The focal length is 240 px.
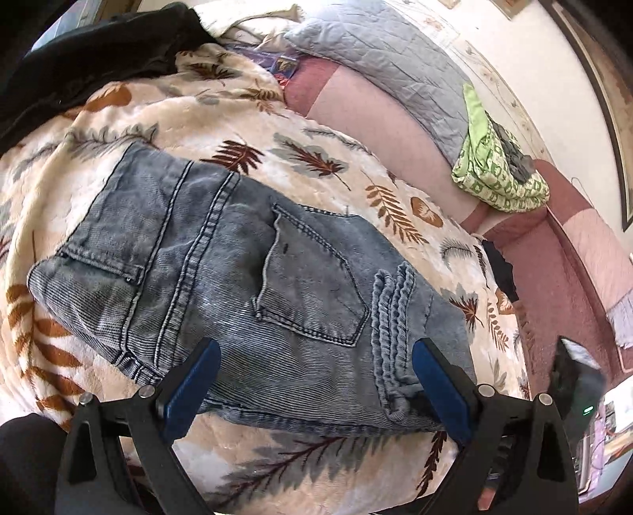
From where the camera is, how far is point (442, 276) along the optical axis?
1.326 feet

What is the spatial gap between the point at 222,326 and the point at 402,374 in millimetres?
168

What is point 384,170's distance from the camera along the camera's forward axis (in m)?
0.54

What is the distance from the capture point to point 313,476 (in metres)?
0.13

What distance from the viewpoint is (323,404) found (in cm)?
14.4

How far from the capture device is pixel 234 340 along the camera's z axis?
0.13m

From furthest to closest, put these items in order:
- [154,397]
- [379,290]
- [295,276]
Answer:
[379,290], [295,276], [154,397]

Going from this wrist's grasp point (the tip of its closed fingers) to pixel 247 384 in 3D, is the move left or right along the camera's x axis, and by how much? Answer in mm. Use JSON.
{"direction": "left", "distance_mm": 38}

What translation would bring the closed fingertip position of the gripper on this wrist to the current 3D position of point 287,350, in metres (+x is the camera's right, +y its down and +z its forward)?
(-0.018, 0.016, 0.017)

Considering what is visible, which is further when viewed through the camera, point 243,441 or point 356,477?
point 356,477

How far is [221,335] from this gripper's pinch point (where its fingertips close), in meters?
0.05

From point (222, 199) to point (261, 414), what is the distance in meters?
0.16

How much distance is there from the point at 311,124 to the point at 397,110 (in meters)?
0.26

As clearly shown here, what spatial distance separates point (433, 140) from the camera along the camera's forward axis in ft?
1.85

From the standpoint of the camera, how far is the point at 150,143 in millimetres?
187

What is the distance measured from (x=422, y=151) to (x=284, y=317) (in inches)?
25.43

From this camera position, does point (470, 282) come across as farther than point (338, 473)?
Yes

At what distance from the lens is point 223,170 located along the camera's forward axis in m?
0.19

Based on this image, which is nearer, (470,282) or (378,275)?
(378,275)

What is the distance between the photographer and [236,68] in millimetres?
398

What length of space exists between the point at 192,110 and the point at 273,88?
0.35m

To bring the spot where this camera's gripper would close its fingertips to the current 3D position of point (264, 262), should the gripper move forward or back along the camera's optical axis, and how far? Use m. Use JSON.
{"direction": "forward", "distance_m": 0.045}

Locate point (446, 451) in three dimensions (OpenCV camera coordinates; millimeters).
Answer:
(155, 214, 195)

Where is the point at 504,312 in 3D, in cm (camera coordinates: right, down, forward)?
(53.2, 11.9, 52.5)

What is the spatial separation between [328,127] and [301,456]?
629mm

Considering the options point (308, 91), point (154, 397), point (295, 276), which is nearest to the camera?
point (154, 397)

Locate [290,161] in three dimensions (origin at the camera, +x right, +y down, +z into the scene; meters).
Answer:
(-0.038, -0.160, 0.330)
